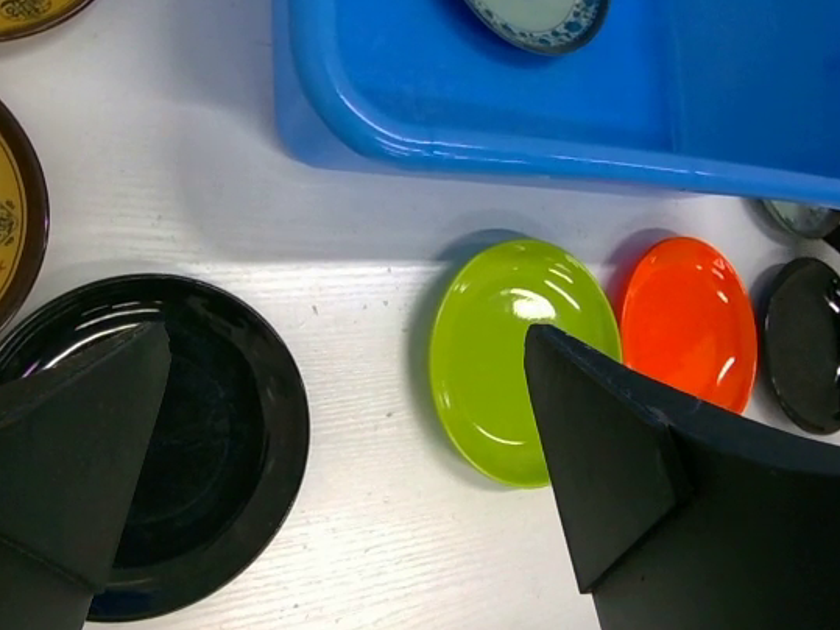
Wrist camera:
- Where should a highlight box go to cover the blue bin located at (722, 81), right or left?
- right
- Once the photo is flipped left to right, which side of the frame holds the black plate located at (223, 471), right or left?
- right
